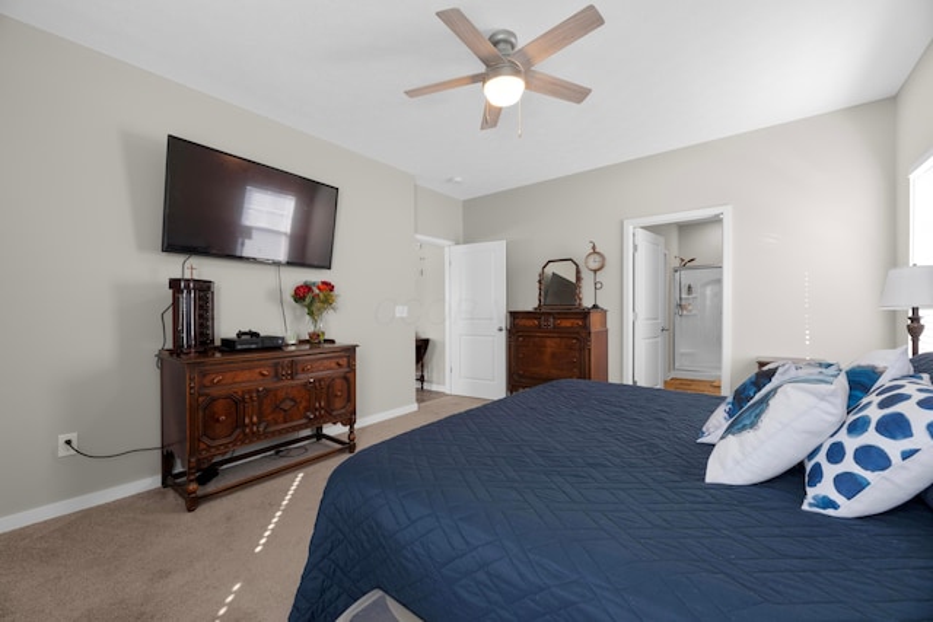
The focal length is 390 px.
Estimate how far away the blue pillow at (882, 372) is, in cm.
121.8
